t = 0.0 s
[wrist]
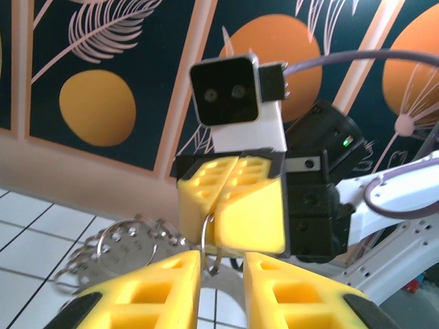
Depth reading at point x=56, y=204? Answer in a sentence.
Seen from the camera, point x=56, y=204 lies at a depth of 62.7 cm.
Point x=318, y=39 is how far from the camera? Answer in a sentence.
The range from the camera to point x=318, y=39 is 55.6 cm.
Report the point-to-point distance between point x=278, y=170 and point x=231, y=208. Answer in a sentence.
As the crow flies, point x=278, y=170 to point x=231, y=208 is 3.8 cm.
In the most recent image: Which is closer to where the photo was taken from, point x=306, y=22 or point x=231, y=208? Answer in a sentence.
Out of point x=306, y=22 and point x=231, y=208, closest to the camera is point x=231, y=208.
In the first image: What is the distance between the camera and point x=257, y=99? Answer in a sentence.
From the look of it, point x=257, y=99 is 17.6 cm from the camera.
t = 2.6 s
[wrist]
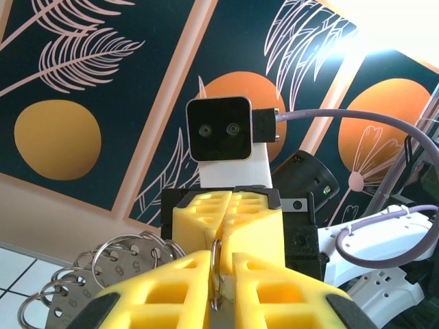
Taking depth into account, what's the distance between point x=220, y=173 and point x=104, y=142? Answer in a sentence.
The real-world distance between point x=220, y=173 and point x=104, y=142 is approximately 48.2 cm.
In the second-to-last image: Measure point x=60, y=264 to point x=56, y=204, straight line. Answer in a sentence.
In the real scene, point x=60, y=264 and point x=56, y=204 are separated by 18.7 cm, point to point.
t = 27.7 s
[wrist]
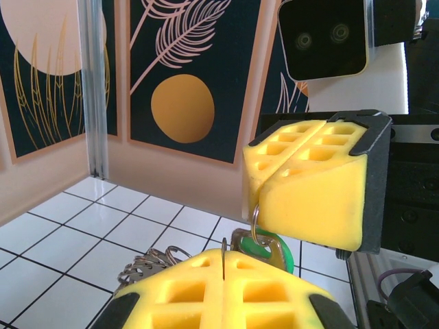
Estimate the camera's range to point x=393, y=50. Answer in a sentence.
The z-distance from the camera to point x=393, y=50 is 13.2 cm.
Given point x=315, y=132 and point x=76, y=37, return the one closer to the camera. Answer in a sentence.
Between point x=315, y=132 and point x=76, y=37, the one more in the foreground is point x=315, y=132.
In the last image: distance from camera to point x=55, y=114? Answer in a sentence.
Point x=55, y=114 appears at a camera distance of 65.3 cm.
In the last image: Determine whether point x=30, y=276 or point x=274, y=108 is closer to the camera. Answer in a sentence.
Between point x=30, y=276 and point x=274, y=108, the one more in the foreground is point x=30, y=276.
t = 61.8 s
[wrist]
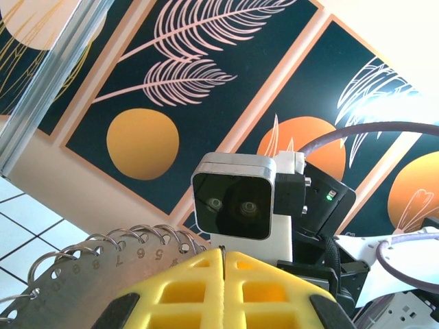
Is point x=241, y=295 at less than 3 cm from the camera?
no
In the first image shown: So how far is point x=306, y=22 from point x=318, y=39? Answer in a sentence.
The distance from point x=306, y=22 to point x=318, y=39 is 4.1 cm.
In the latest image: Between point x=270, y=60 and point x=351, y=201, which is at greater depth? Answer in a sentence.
When point x=270, y=60 and point x=351, y=201 are compared by camera distance, the farther is point x=270, y=60.
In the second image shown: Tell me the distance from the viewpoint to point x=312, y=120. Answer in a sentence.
Seen from the camera, point x=312, y=120 lies at a depth of 63.7 cm.
